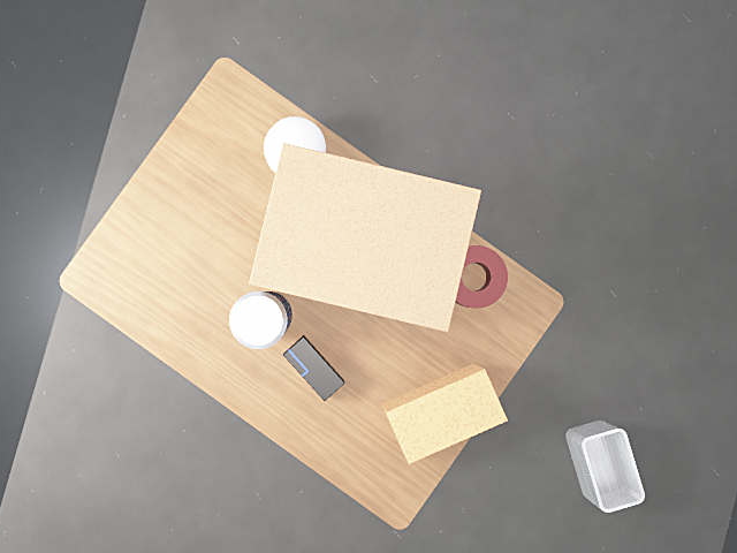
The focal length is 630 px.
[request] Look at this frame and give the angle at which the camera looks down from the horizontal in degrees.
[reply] about 85 degrees
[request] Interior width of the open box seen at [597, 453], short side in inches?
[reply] about 1.7 inches
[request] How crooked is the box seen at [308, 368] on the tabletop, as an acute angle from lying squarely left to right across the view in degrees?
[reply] about 48 degrees
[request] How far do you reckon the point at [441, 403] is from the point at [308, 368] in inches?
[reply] about 5.7 inches
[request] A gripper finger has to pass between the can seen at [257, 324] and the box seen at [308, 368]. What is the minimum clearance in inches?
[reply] about 0.6 inches
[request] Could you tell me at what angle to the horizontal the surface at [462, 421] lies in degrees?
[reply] about 0 degrees
